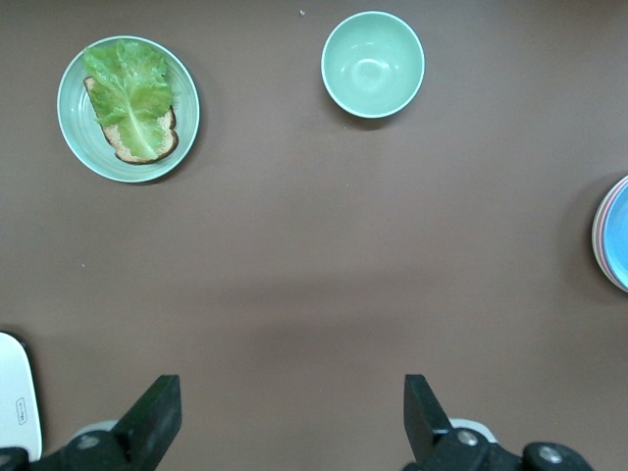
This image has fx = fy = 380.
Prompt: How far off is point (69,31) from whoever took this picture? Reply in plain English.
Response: Point (69,31) lies at roughly 547 millimetres from the camera.

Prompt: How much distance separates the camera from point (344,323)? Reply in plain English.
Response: From the viewpoint of this photo, point (344,323) is 583 millimetres away.

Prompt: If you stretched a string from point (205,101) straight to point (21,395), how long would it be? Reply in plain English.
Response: The direct distance between point (205,101) and point (21,395) works out to 531 millimetres.

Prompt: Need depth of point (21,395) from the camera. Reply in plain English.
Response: From the viewpoint of this photo, point (21,395) is 581 millimetres away.

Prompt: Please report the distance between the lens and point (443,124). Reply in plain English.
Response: The estimated depth of point (443,124) from the camera is 555 millimetres.

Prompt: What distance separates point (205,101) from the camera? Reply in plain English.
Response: The distance from the camera to point (205,101) is 554 millimetres.

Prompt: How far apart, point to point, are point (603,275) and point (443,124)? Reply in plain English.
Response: The segment joining point (603,275) and point (443,124) has a length of 338 millimetres.

